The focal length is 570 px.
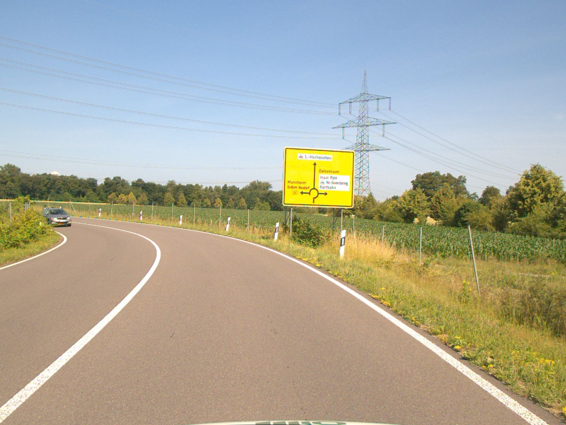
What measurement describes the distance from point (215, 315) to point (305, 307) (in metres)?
1.55

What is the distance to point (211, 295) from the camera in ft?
34.7

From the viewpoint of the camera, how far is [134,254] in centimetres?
2034

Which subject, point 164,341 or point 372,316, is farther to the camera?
point 372,316

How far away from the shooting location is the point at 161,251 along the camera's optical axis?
70.4ft

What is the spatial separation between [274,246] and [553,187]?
148 feet

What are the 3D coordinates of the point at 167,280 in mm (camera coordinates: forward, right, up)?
(12863, -2616, -1465)

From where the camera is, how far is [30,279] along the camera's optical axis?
13144 mm

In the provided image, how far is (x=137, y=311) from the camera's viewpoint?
8856mm

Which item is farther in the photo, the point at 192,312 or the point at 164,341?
the point at 192,312

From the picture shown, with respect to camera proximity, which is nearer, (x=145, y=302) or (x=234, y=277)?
(x=145, y=302)

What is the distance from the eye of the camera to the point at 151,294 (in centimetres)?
1054

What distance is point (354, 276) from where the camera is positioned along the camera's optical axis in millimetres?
12634

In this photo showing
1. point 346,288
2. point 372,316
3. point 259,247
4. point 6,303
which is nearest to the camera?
point 372,316

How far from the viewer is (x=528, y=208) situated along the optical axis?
58.8 m

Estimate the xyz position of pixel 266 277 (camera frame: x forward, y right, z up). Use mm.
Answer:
(13275, -384, -1444)

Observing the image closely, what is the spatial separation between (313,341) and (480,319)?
2.95 meters

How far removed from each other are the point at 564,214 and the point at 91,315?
51.7 metres

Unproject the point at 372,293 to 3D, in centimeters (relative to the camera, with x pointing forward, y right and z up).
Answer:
(1089, 169, -146)

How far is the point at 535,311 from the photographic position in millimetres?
9316

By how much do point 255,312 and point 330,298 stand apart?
1.92m

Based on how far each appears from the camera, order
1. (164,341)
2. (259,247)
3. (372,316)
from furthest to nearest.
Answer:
(259,247) → (372,316) → (164,341)

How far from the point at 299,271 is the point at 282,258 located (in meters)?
3.77
